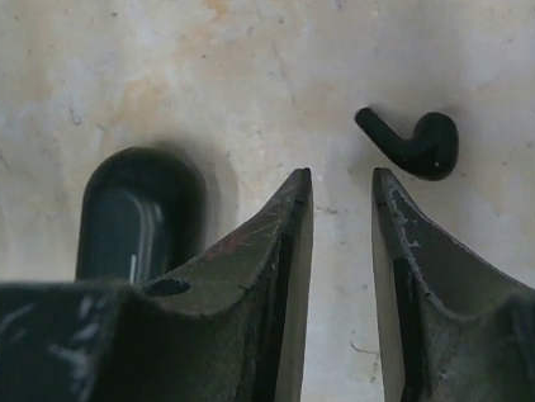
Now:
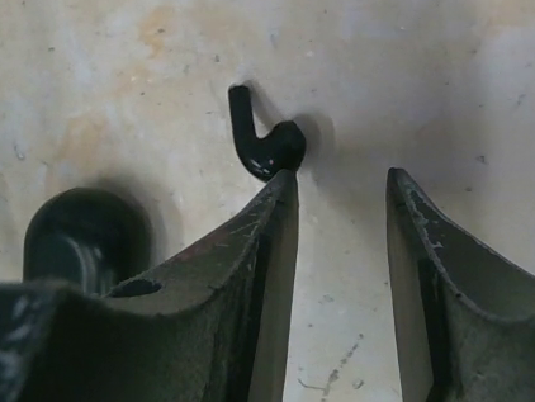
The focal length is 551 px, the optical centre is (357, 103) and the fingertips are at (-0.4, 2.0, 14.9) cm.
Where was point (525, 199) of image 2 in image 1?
out of view
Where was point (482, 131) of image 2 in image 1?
out of view
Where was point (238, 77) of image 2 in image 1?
[302, 38]
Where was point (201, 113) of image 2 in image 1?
[262, 74]
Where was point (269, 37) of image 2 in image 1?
out of view
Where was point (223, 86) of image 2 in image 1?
[286, 47]
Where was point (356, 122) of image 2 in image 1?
[416, 81]
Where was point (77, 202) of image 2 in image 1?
[136, 159]
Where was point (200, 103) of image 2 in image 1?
[262, 64]
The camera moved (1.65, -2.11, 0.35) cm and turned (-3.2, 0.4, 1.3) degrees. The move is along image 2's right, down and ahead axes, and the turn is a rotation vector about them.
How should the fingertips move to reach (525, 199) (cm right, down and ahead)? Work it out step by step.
Match in image 1: out of view, so can't triangulate
Depth by eye ~ 14.2 cm
Right of the camera = (x - centre x) * depth / focal length = (525 - 357) * 14.2 / 551 = 4.3 cm
Down from the camera = (y - centre y) * depth / focal length = (199 - 103) * 14.2 / 551 = 2.5 cm
From the fingertips = (right, down, depth) - fingertips = (4.3, 2.5, 14.2) - (-0.4, 2.0, 14.9) = (4.7, 0.5, -0.7) cm
Between the fingers? maybe
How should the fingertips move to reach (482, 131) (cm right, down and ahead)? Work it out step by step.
Match in image 1: out of view, so can't triangulate
Depth by eye ~ 14.4 cm
Right of the camera = (x - centre x) * depth / focal length = (482 - 357) * 14.4 / 551 = 3.3 cm
Down from the camera = (y - centre y) * depth / focal length = (131 - 103) * 14.4 / 551 = 0.7 cm
From the fingertips = (right, down, depth) - fingertips = (3.3, 0.7, 14.4) - (-0.4, 2.0, 14.9) = (3.7, -1.3, -0.5) cm
Between the fingers? maybe
